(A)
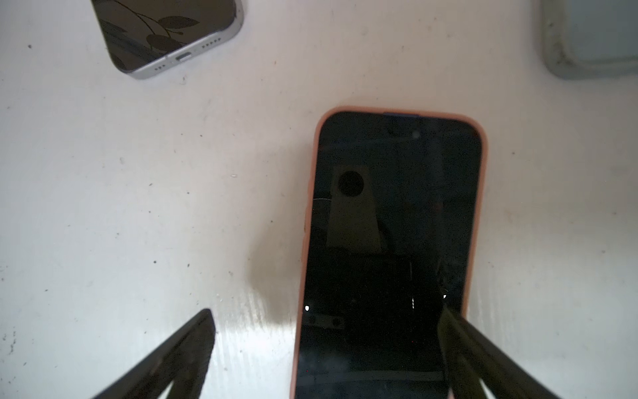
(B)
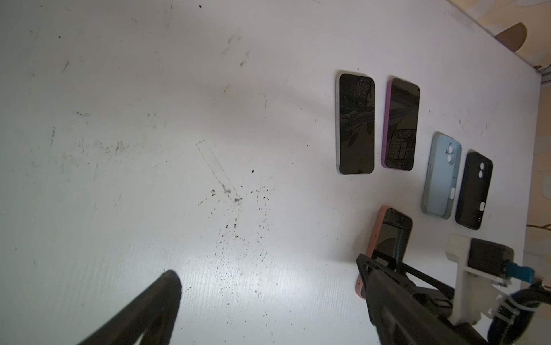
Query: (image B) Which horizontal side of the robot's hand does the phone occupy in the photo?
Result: Right.
